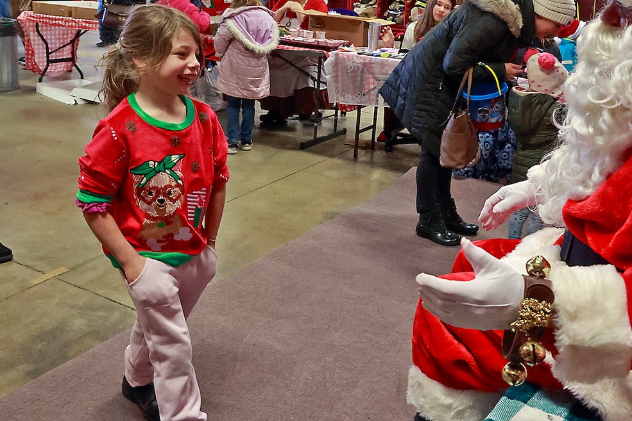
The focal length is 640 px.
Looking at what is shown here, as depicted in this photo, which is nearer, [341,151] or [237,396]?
[237,396]

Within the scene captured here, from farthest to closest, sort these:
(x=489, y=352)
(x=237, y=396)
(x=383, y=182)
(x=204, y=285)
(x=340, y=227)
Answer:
(x=383, y=182)
(x=340, y=227)
(x=237, y=396)
(x=204, y=285)
(x=489, y=352)

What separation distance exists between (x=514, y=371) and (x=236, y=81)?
440cm

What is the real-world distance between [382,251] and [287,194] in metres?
1.17

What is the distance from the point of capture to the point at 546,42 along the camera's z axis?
4.33 metres

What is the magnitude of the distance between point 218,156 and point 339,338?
1.09 m

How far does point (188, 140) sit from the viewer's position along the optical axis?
180cm

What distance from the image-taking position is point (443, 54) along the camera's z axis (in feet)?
10.9

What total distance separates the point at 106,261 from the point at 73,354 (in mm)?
854

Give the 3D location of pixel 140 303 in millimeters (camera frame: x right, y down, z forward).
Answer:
(-456, 241, 1728)

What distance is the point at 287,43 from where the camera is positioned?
5745 millimetres

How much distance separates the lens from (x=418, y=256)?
3487 mm

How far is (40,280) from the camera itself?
3.13 metres

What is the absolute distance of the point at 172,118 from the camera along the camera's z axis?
179 cm

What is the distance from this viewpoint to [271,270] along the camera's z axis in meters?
3.21

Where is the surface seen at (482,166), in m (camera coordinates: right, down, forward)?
(1.26, -0.33, 4.78)

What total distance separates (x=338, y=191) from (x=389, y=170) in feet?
2.34

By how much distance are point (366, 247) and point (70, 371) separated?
1.69 metres

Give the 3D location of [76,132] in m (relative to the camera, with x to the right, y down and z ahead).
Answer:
(-2.06, -0.68, 5.64)

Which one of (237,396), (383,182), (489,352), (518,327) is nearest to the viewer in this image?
(518,327)

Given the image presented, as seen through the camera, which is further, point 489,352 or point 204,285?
point 204,285

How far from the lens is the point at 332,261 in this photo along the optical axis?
3357mm

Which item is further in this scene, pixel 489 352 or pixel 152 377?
pixel 152 377
